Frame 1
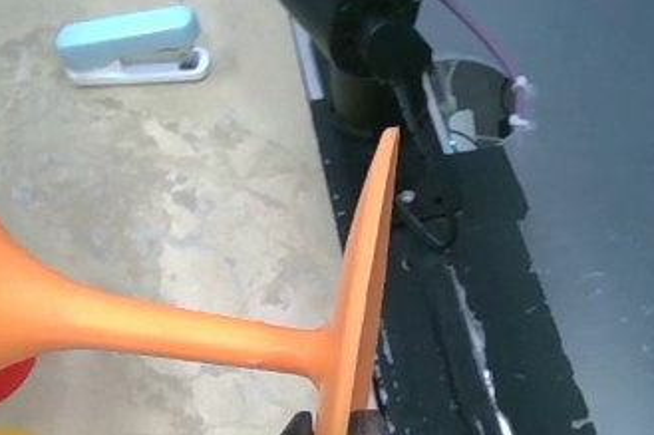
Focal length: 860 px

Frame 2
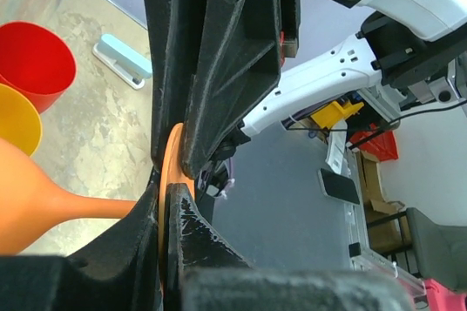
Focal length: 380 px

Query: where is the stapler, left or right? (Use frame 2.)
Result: left
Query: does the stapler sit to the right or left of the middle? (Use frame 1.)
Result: left
